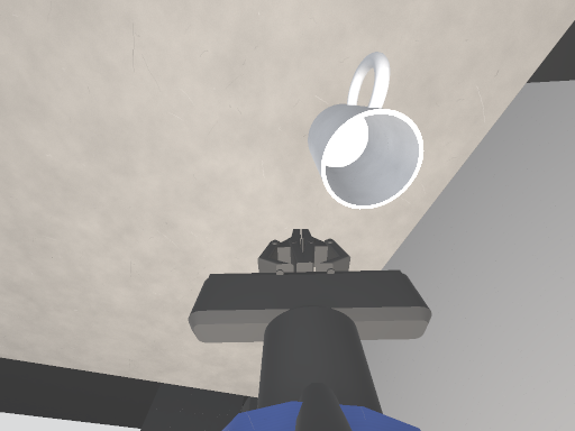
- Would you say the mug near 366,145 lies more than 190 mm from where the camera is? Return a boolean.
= True
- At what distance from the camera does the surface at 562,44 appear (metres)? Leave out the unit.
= 0.919
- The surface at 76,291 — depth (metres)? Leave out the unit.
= 0.374
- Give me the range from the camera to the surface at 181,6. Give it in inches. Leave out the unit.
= 7.7
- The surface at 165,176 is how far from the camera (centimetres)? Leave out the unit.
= 27.3
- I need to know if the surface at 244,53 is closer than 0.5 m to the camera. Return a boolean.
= True
